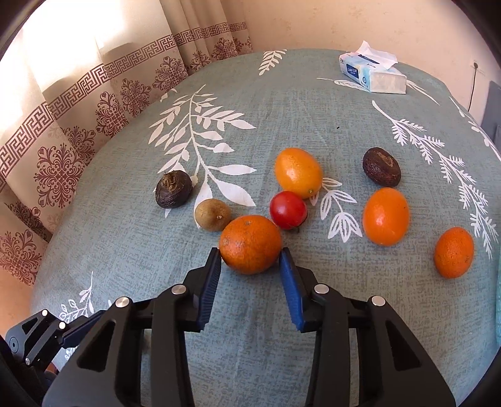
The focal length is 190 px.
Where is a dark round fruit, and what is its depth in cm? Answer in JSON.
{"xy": [379, 166], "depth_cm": 13.2}
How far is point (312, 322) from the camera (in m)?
0.06
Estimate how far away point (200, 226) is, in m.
0.16
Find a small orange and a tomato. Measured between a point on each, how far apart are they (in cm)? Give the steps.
Small orange: at (251, 239), depth ~ 11.2 cm
Tomato: at (287, 208), depth ~ 13.4 cm
Offset in the image plane ~ 3.2 cm
Depth offset = 13.4 - 11.2 = 2.2 cm
Straight-line distance = sqrt(offset in the image plane**2 + depth offset**2) = sqrt(3.2**2 + 2.2**2) = 3.9 cm
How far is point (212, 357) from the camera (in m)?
0.10
